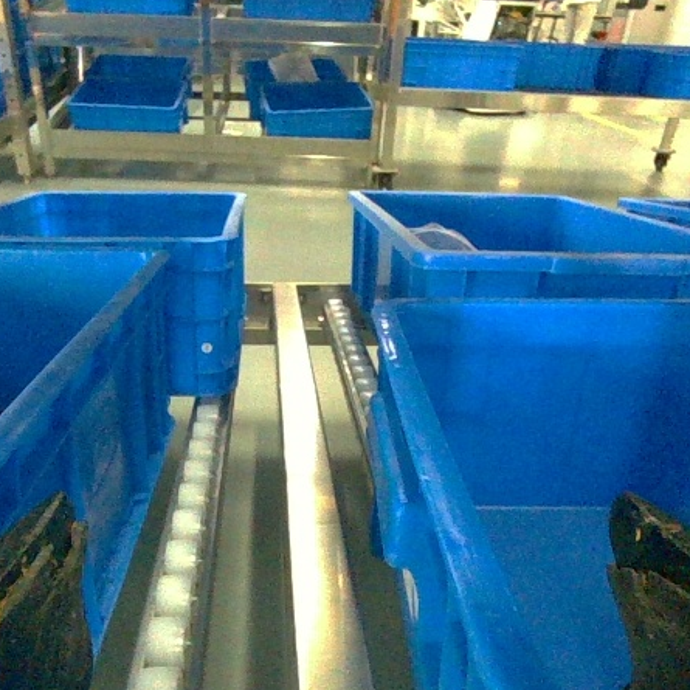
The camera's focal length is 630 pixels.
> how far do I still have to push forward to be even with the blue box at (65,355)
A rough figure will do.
~19 cm
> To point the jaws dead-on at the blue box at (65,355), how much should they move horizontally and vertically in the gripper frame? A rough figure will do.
11 cm to the left / 7 cm down
